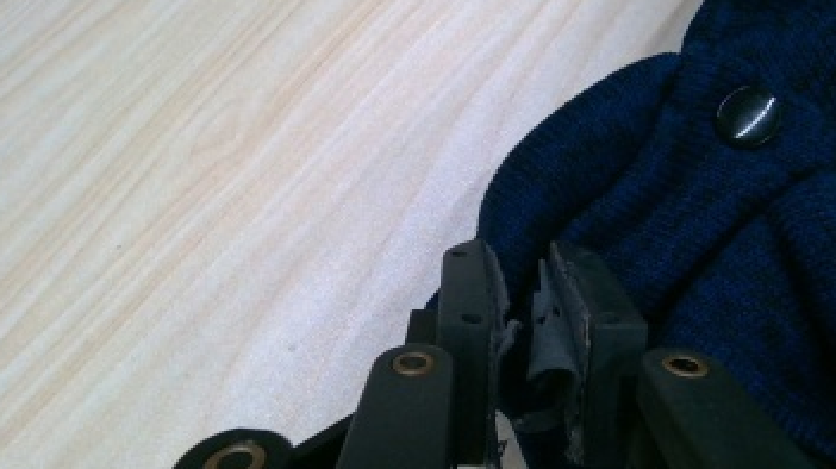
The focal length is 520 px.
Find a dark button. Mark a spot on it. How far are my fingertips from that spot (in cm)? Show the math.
Where the fingertips would meet: at (518, 294), depth ≈ 11.4 cm
Dark button: at (749, 113), depth ≈ 9.0 cm
Ahead = object depth - fingertip depth = 9.0 - 11.4 = -2.4 cm
Right of the fingertips ≈ 3.8 cm
Down from the fingertips ≈ -3.3 cm
Total distance = √(ahead² + right² + down²) = √((-2.4)² + 3.8² + (-3.3)²) = 5.6 cm
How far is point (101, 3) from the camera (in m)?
0.178
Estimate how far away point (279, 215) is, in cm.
14.6
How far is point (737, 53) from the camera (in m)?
0.095
